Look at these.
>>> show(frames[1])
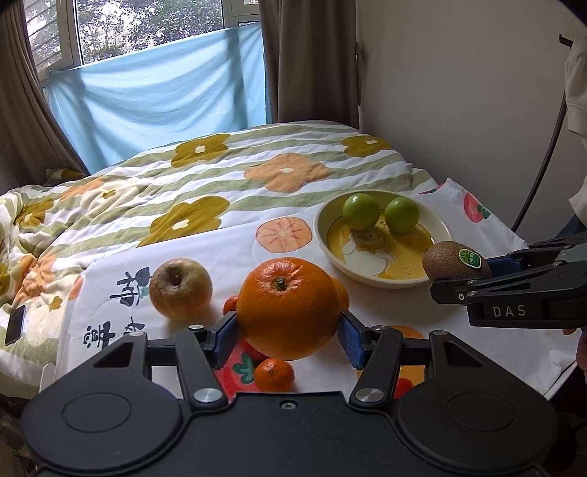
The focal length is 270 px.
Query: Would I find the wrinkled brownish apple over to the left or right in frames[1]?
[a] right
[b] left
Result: [b] left
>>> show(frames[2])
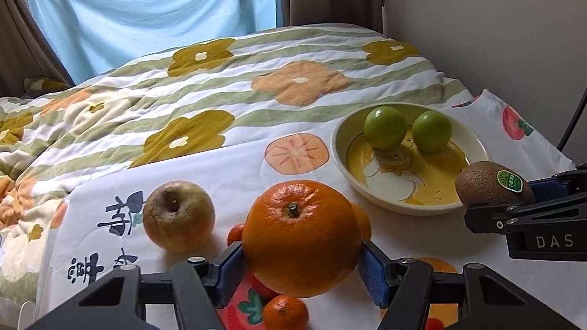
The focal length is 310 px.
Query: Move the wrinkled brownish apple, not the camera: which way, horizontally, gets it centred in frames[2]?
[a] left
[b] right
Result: [b] right
